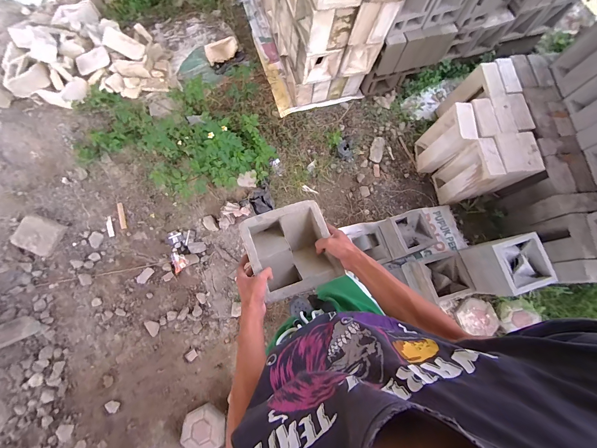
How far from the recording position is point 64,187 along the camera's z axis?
158.0 centimetres

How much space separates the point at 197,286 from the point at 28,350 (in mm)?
880

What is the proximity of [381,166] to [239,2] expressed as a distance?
1458mm

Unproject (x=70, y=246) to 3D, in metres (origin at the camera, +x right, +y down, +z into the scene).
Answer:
(-1.329, 0.130, 1.575)

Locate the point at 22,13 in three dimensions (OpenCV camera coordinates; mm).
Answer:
(-1765, -1346, 1728)

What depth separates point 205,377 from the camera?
143.4 centimetres

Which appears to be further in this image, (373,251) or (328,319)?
(373,251)

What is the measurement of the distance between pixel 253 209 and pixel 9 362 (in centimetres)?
145.2

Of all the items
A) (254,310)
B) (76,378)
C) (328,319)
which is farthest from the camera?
(76,378)

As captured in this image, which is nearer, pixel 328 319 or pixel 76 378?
pixel 328 319

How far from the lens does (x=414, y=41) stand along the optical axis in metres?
1.376

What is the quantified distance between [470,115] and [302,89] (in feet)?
2.883

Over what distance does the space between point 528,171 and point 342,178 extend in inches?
35.09

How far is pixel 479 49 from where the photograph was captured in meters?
1.605

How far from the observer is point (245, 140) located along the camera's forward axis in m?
1.532

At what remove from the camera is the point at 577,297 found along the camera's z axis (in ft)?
4.329

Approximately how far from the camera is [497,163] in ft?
4.187

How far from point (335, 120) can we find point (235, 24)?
93.4cm

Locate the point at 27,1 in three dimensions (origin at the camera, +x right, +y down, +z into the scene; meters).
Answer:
(-1.770, -1.451, 1.765)

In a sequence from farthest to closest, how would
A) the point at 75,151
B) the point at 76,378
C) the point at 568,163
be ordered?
the point at 75,151
the point at 76,378
the point at 568,163

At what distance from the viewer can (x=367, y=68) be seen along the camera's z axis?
151.4cm

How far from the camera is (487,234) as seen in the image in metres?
1.478
